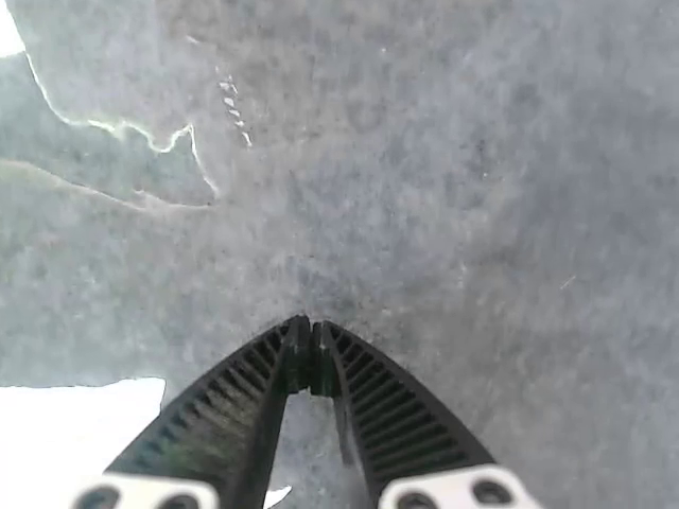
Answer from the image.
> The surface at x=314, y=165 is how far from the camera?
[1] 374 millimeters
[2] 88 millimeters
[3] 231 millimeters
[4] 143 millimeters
[4] 143 millimeters
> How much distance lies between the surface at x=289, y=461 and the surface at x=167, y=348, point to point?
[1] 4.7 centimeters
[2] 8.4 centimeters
[1] 4.7 centimeters
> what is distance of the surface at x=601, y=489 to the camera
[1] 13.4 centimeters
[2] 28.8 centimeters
[1] 13.4 centimeters
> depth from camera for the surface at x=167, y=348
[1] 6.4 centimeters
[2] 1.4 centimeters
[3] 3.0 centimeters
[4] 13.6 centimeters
[4] 13.6 centimeters
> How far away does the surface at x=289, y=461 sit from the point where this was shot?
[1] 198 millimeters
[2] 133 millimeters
[2] 133 millimeters
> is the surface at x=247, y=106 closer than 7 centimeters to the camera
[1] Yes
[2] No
[2] No
